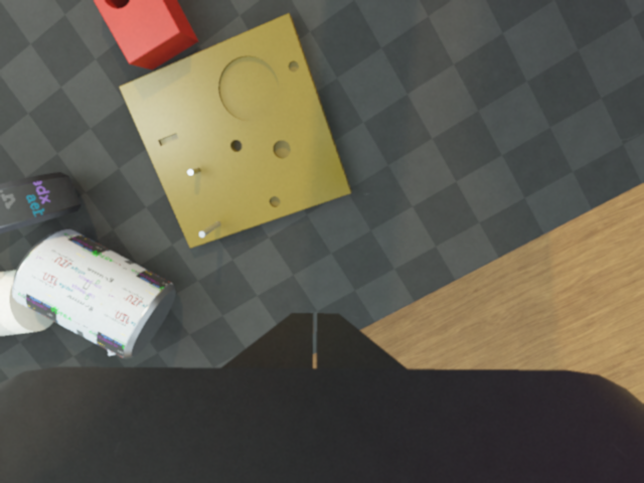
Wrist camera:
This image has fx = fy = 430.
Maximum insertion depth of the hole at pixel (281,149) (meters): 0.006 metres
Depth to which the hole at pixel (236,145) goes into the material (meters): 0.010 metres
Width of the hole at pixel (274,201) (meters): 0.009 metres
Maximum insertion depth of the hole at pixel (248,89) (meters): 0.003 metres
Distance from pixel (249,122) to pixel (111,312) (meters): 0.190 metres
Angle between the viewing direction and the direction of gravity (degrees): 16°
